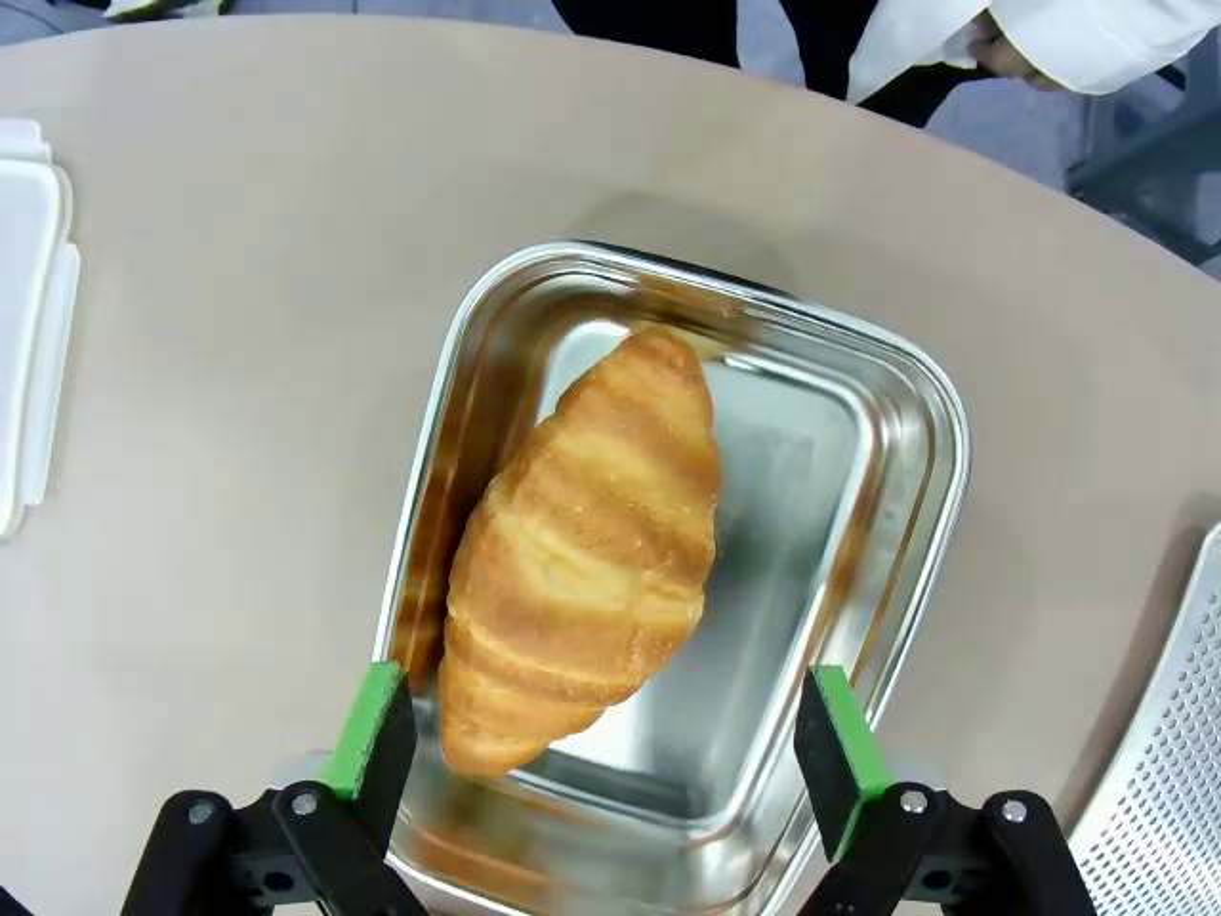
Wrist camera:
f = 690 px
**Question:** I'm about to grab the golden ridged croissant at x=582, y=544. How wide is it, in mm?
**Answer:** 65 mm.

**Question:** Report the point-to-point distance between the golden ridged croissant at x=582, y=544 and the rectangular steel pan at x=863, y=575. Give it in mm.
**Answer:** 80 mm.

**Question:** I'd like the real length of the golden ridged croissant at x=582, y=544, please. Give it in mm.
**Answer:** 121 mm.

